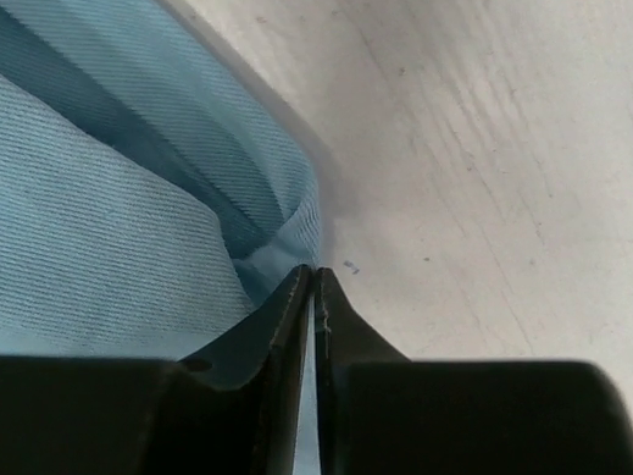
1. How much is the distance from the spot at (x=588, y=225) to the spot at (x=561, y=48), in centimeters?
6.1 cm
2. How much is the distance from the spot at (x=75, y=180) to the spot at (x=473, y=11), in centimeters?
12.3 cm
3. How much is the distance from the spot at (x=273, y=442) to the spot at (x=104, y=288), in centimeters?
9.4 cm
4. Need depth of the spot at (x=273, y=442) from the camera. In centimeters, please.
7.7 cm
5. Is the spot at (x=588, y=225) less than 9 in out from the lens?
yes
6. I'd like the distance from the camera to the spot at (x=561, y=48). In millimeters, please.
131 mm
